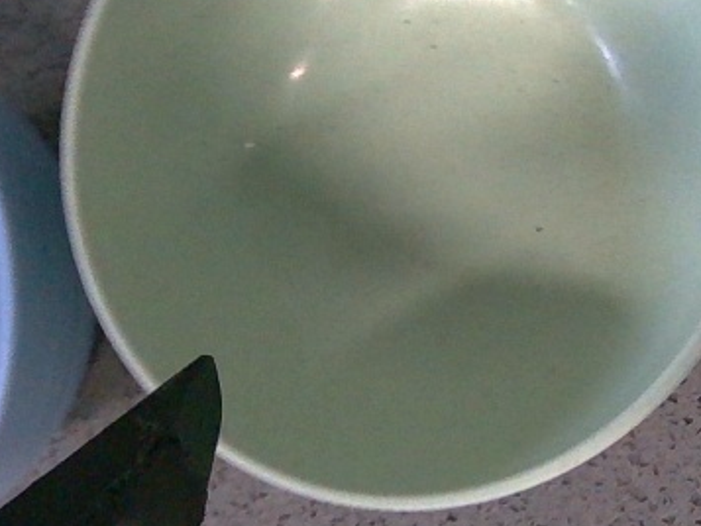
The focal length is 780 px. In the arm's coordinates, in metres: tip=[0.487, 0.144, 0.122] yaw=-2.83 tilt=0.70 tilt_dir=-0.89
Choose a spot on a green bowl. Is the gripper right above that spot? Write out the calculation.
Green bowl: pixel (421, 150)
Where the gripper would land: (583, 345)
Offset right in the image ≈ -0.039 m
Offset up in the image ≈ 0.043 m
Image right, in the arm's axes = (cos(yaw), sin(yaw)) = (cos(-2.83), sin(-2.83)) = (-0.952, -0.307)
Image up, in the arm's axes = (-sin(yaw), cos(yaw)) = (0.307, -0.952)
Move = offset right · image right + offset up · image up = -0.039 · (-0.952, -0.307) + 0.043 · (0.307, -0.952) = (0.050, -0.029) m
Goal = tip + move = (0.487, 0.144) + (0.050, -0.029) = (0.537, 0.115) m
Distance to move = √(0.050² + (-0.029)²) = 0.058 m
Lined up (within 0.02 m)? 0.058 ≥ 0.02, so no
